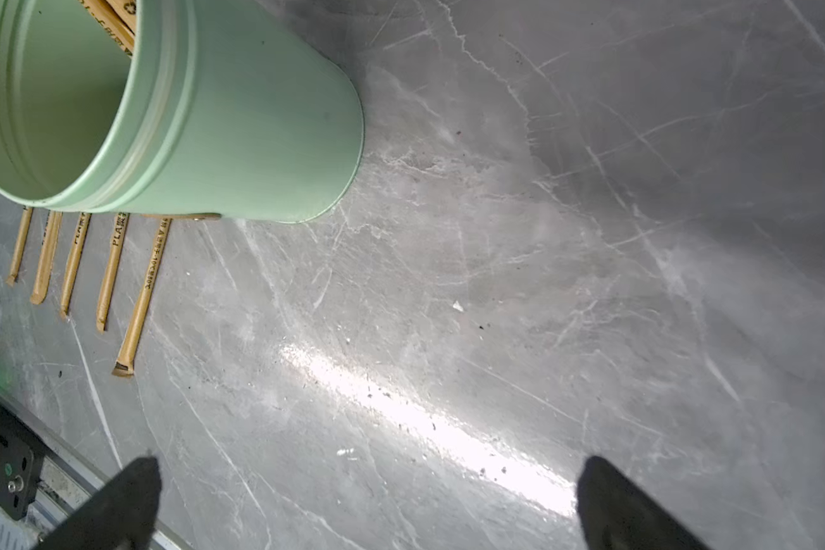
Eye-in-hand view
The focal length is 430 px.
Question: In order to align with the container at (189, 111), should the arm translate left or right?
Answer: Left

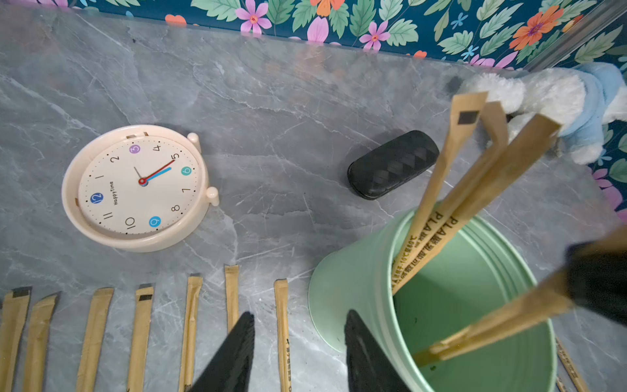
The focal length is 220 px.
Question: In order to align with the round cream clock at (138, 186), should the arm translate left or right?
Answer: Left

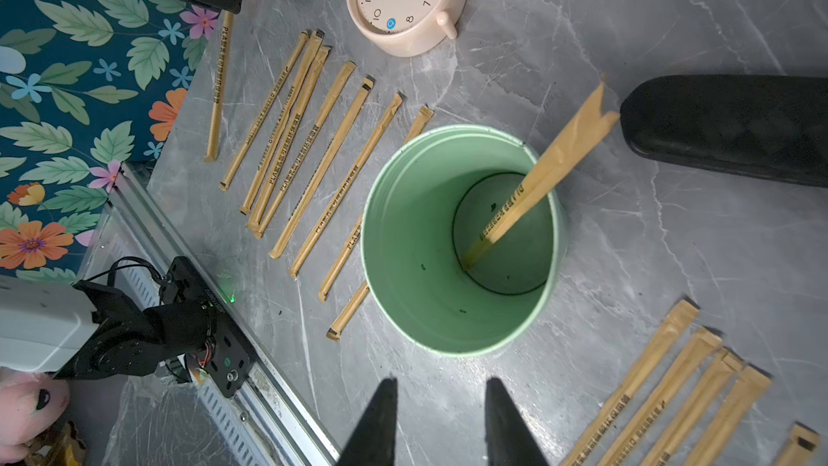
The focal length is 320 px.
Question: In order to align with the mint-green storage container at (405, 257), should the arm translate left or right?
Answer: Left

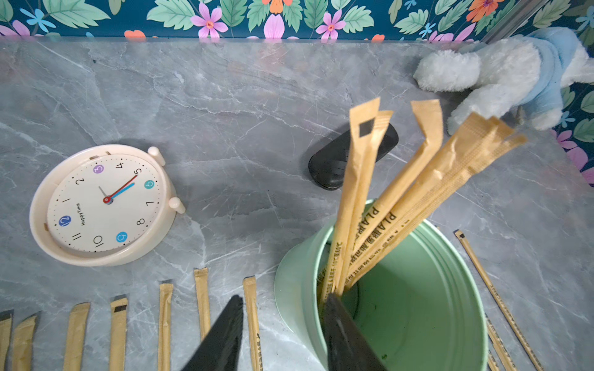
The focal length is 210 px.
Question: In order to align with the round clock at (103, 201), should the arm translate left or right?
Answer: Left

